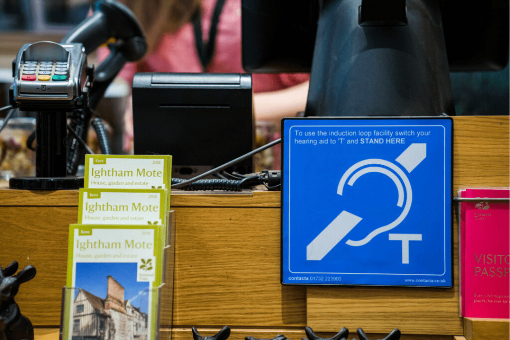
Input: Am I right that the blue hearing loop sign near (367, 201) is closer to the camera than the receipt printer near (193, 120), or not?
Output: yes
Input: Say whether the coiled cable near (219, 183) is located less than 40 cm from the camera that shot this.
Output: no
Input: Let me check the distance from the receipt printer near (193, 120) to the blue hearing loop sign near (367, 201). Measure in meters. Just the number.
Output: 0.278
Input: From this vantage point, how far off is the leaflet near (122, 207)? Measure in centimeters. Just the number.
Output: 79.7
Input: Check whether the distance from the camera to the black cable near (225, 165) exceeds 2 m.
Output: no
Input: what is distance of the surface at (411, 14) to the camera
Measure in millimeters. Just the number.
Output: 944
